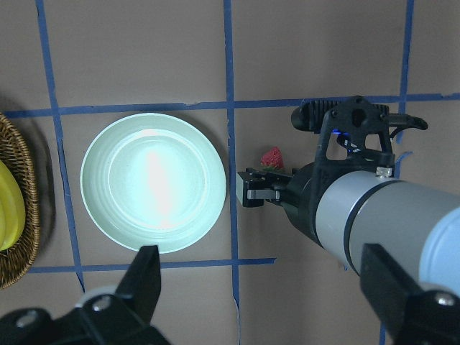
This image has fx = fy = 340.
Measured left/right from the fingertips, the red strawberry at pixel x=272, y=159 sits 3.1 centimetres right.
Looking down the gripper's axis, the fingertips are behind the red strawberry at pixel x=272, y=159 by 30.7 centimetres.
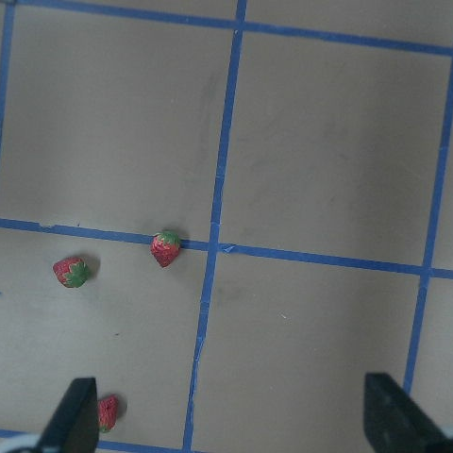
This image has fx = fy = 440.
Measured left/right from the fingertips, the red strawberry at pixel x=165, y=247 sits 4.5 centimetres left.
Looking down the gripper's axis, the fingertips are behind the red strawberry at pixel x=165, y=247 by 29.0 centimetres.
